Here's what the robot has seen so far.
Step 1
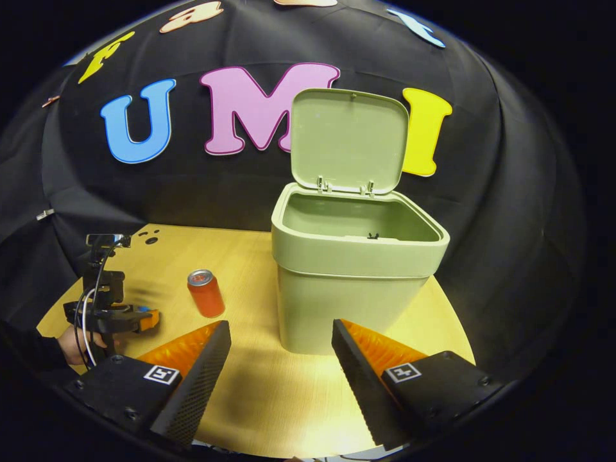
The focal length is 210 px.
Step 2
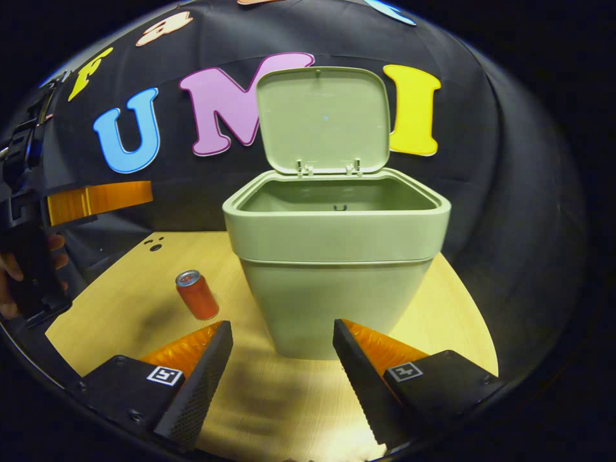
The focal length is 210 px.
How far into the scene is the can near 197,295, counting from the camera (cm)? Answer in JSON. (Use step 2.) {"value_cm": 31.3}
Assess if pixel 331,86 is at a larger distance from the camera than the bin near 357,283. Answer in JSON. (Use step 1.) {"value": true}
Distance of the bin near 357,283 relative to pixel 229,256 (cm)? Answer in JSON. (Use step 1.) {"value_cm": 47.8}
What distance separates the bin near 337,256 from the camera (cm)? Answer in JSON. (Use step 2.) {"value_cm": 14.8}
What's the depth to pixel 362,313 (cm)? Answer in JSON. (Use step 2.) {"value_cm": 18.9}
